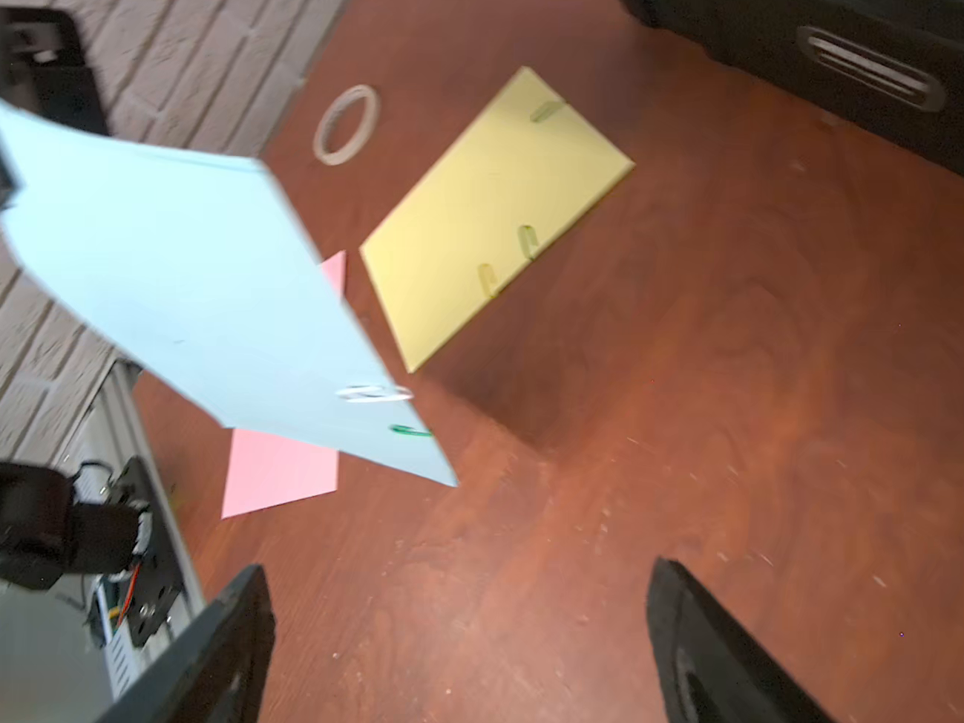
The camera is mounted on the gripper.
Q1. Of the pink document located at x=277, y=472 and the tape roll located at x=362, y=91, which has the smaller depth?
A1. Pretty sure it's the pink document.

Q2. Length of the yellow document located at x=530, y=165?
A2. Roughly 20.3 cm.

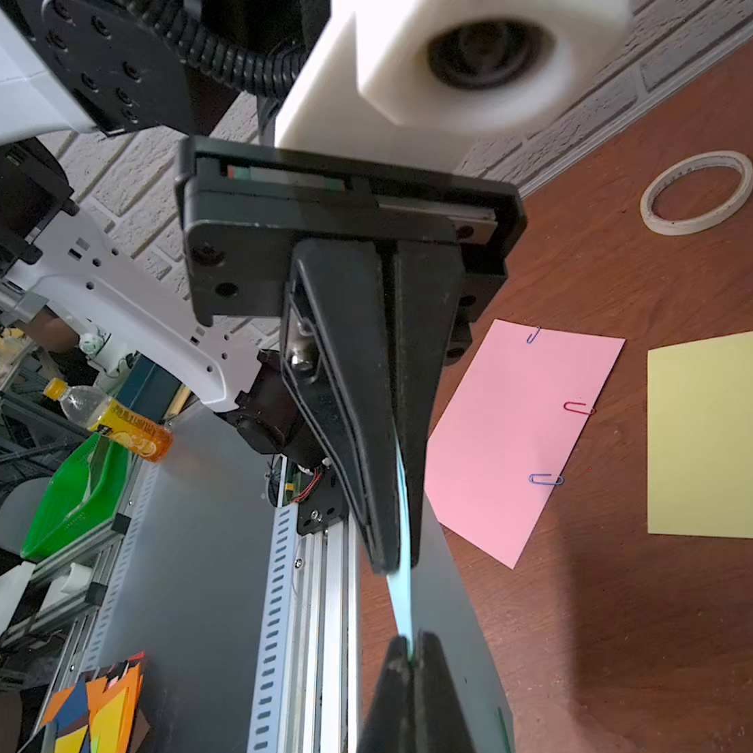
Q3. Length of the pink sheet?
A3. Roughly 20.5 cm.

